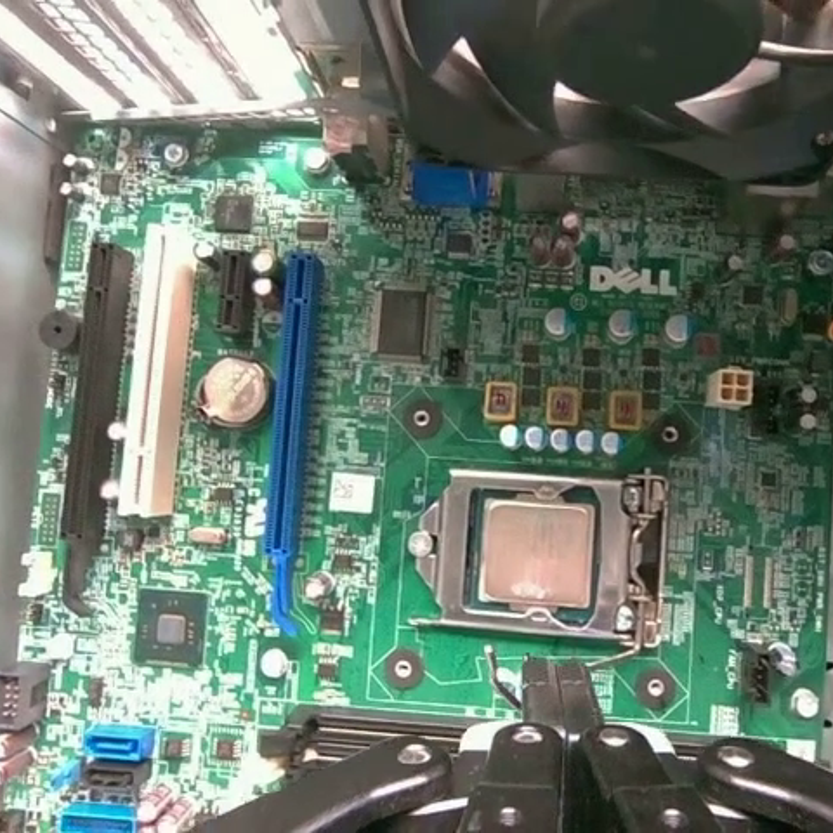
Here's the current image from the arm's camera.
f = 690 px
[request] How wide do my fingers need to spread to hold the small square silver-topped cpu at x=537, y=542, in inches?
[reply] 1.3 in
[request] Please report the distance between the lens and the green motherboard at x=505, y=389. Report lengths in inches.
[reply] 7.9 in
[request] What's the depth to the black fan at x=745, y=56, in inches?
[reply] 4.5 in
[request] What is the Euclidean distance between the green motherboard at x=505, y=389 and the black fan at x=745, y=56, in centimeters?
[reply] 11.0 cm
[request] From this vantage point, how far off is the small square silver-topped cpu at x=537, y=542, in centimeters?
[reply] 19.9 cm
